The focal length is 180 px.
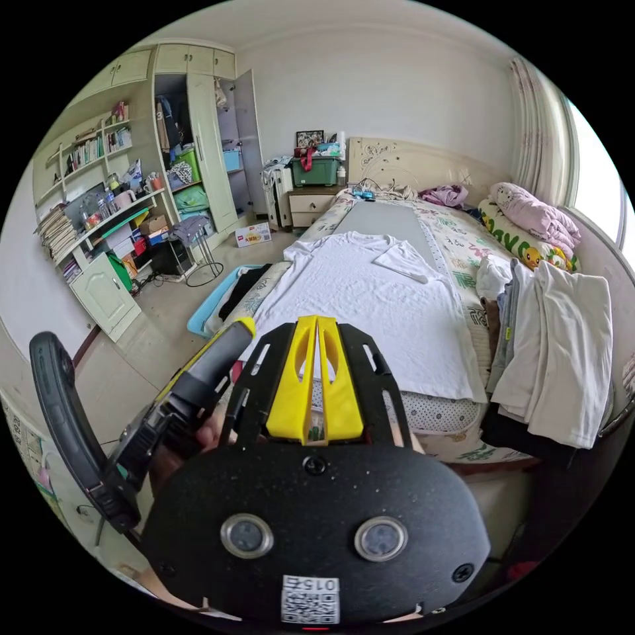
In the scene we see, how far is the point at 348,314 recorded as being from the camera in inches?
17.72

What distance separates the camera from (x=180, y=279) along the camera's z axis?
1.544m

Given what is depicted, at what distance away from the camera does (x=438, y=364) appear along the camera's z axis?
337mm

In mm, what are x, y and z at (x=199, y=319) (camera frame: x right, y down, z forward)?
(-568, -9, 790)

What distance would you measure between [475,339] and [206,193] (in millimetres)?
2522

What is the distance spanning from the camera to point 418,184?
5.059 feet

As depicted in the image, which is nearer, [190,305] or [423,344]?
[423,344]

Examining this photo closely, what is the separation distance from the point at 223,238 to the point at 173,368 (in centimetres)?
178.0

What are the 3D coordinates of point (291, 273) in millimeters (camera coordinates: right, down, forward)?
(-86, -159, 598)

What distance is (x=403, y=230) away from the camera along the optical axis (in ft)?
2.762

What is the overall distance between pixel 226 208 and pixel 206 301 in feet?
5.886

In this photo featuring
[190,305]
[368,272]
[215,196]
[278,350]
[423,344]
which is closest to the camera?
[278,350]

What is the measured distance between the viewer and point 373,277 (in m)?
0.552

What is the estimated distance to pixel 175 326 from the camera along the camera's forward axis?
3.831ft

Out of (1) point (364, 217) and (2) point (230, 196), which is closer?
(1) point (364, 217)

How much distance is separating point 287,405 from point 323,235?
2.988 feet

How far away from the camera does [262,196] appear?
2183 millimetres

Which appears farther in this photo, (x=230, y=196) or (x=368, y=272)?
(x=230, y=196)

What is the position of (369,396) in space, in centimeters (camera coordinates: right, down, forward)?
(2.1, 3.0, 6.9)

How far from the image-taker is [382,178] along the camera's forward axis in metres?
1.630

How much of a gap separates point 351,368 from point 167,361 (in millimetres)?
1351

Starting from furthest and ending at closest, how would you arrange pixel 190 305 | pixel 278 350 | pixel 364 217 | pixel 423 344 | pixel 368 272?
pixel 190 305
pixel 364 217
pixel 368 272
pixel 423 344
pixel 278 350

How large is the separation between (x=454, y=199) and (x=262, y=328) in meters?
2.145
